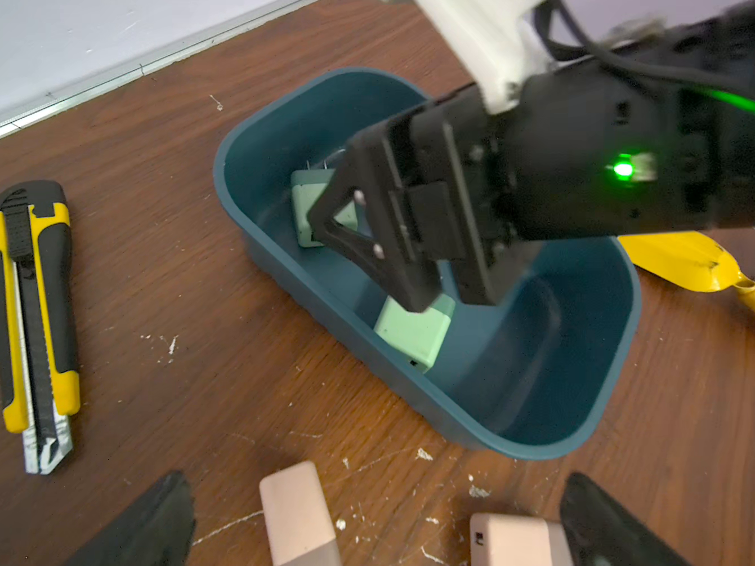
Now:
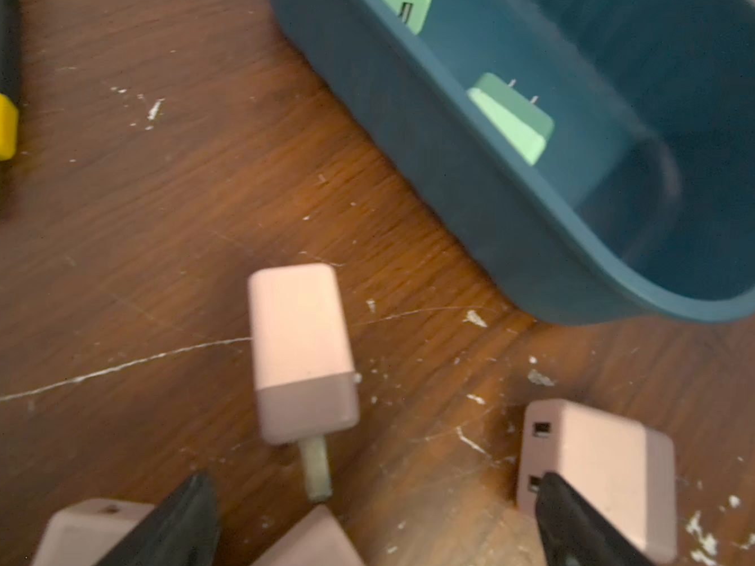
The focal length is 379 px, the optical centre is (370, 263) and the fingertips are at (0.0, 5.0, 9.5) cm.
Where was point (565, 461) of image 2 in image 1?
[493, 563]
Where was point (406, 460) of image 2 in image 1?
out of view
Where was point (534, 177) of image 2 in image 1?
[427, 385]
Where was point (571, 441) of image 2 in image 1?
[496, 547]
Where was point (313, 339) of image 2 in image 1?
[306, 523]
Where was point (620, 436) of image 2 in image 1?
[530, 535]
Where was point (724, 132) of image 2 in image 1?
[575, 275]
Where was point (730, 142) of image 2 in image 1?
[581, 282]
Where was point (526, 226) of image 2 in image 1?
[434, 405]
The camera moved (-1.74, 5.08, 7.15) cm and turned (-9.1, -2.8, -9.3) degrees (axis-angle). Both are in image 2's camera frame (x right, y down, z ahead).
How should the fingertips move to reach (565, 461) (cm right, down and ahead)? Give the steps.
Same point in image 1: (493, 563)
Lens distortion: small
Corrected for the turn = (493, 563) rotated by (9.1, 2.8, 9.3) degrees = (458, 494)
Shift in x = 458 − 565 = -107 px
Pixels from centre = 458 − 370 = 88 px
Depth = (focal length × move right − pixels from centre × move ahead) / shift = (379 × (-1.74) − 88 × 7.15) / (-107) = (-659.46 − 629.2) / (-107) = -1288.66 / (-107) = 12.0 cm
Right of the camera ≈ 6.1 cm
Down from the camera ≈ 5.8 cm
Offset = (right, down, depth) − fingertips = (6.1, 5.8, 12.0) − (0.0, 5.0, 9.5) = (6.1, 0.8, 2.5) cm
Is that point where the fingertips would close? no
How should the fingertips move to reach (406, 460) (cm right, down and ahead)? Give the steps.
Same point in image 1: out of view, so can't triangulate
Depth ≈ 14.0 cm
Right of the camera ≈ 1.3 cm
Down from the camera ≈ 6.8 cm
Offset = (right, down, depth) − fingertips = (1.3, 6.8, 14.0) − (0.0, 5.0, 9.5) = (1.3, 1.8, 4.5) cm
Is that point where the fingertips would close? no
